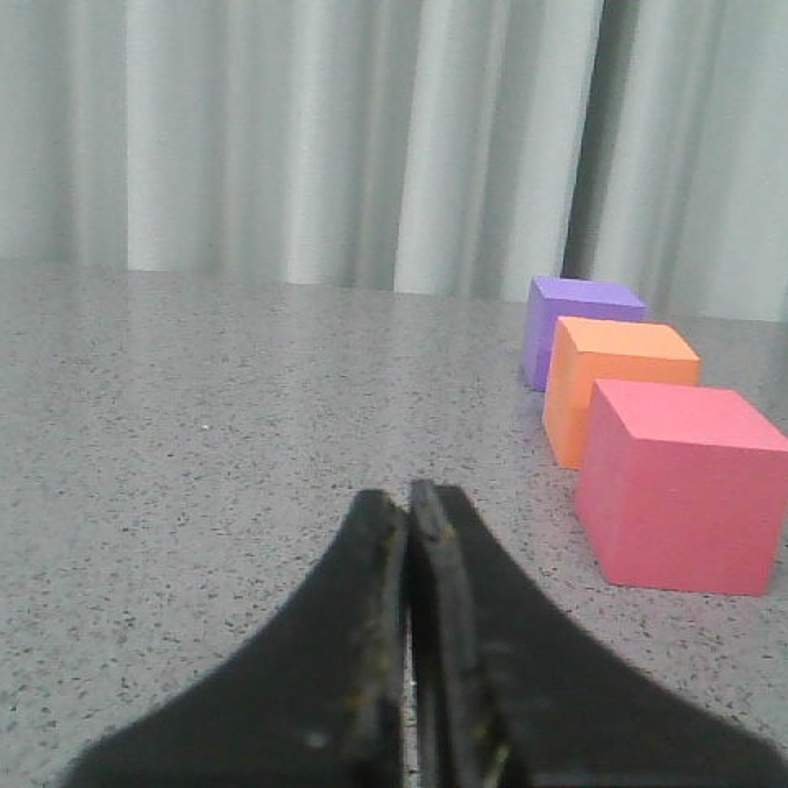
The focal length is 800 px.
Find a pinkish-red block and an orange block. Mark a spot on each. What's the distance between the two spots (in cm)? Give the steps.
Pinkish-red block: pixel (687, 480), depth ≈ 28.9 cm
Orange block: pixel (591, 352), depth ≈ 37.6 cm
Offset in the image plane ≈ 4.8 cm
Depth offset = 37.6 - 28.9 = 8.7 cm
Straight-line distance = √(offset in the image plane² + depth offset²) = √(4.8² + 8.7²) = 9.9 cm
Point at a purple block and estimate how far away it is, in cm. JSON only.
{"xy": [555, 296], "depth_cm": 48.2}
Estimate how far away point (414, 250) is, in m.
0.708
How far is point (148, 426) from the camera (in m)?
0.399
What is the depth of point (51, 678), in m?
0.232
